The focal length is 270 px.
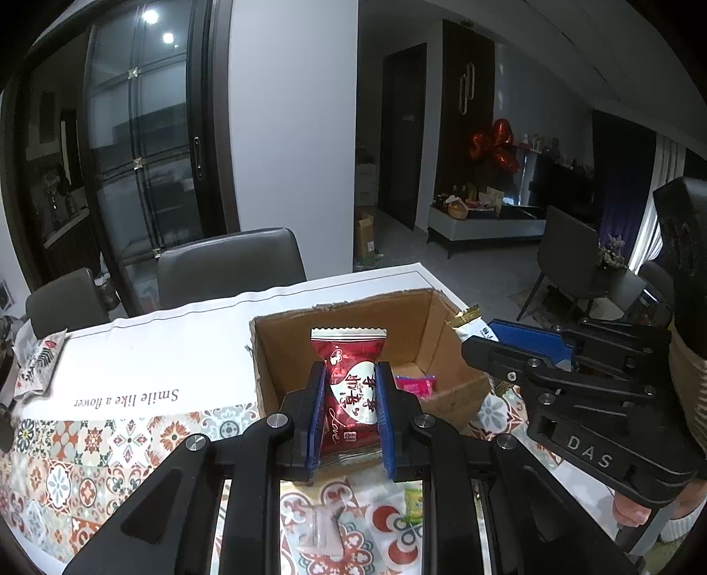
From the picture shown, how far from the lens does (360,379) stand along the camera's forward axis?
4.40 inches

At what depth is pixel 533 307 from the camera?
5.594 ft

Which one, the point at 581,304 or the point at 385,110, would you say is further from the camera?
the point at 385,110

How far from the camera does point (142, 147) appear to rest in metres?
0.86

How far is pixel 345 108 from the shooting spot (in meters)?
1.04

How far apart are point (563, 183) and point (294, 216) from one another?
11.148 feet

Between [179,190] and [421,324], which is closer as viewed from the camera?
[421,324]

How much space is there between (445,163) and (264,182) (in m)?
1.77

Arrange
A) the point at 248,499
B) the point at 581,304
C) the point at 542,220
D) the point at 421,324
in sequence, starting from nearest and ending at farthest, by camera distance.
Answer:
the point at 248,499
the point at 421,324
the point at 581,304
the point at 542,220

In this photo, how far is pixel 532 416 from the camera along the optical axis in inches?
3.11

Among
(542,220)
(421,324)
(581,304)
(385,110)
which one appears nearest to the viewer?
(421,324)

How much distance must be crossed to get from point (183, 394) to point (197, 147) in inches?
45.38

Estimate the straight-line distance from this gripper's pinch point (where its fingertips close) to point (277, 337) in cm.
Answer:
19.0

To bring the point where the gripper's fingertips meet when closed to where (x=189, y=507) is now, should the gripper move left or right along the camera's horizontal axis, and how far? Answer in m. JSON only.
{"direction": "left", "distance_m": 0.039}

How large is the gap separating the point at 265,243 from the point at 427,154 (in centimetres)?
226.8

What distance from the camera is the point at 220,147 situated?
0.96m

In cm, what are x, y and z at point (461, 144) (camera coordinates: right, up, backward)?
(101.6, 142.8, -204.2)

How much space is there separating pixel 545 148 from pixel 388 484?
3.68 metres

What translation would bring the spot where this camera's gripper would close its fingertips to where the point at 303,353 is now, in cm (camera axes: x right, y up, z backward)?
(-5.7, -3.0, -19.8)

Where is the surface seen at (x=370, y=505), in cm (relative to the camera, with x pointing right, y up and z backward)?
(2.3, -23.5, -24.6)

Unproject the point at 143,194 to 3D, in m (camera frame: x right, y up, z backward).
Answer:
(-1.036, 0.533, -0.996)

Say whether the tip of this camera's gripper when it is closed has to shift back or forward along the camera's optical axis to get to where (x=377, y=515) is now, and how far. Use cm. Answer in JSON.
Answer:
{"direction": "forward", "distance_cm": 10.6}

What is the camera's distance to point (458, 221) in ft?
6.86

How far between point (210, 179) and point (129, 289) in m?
0.82

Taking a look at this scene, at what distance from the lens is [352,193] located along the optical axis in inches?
51.79

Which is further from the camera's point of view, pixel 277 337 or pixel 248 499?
pixel 277 337

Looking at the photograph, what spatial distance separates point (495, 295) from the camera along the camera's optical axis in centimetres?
184.9
